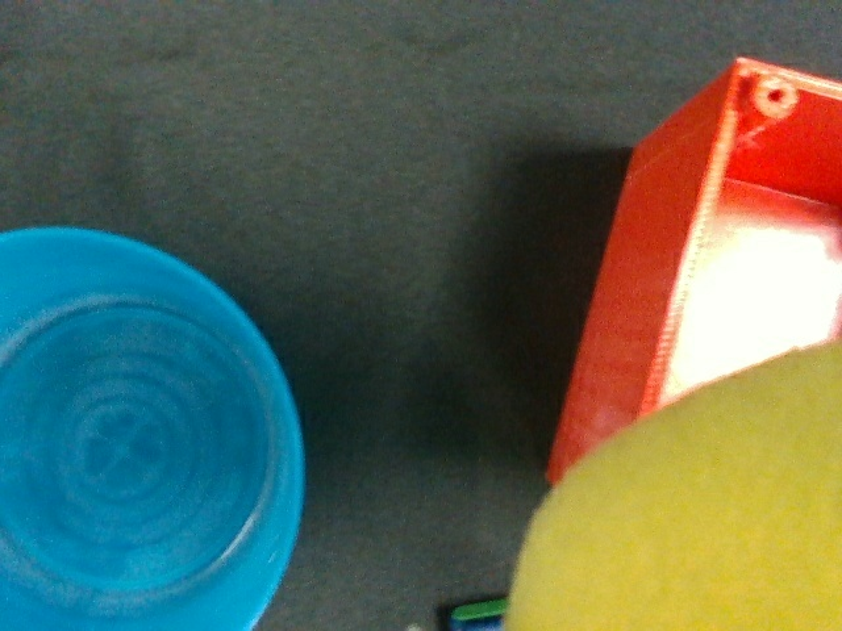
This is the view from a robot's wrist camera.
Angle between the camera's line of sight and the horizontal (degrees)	89 degrees
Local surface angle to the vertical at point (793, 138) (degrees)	0 degrees
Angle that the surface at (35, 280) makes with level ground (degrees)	76 degrees
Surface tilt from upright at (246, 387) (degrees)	86 degrees
